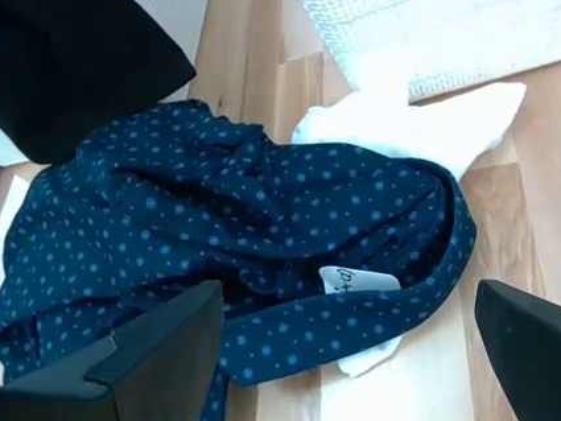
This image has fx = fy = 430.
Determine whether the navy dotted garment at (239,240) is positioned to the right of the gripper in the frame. no
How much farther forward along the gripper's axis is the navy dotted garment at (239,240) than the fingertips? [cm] 11.7 cm
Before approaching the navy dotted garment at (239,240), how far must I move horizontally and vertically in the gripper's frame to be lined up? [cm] 4.8 cm to the left, 2.8 cm down
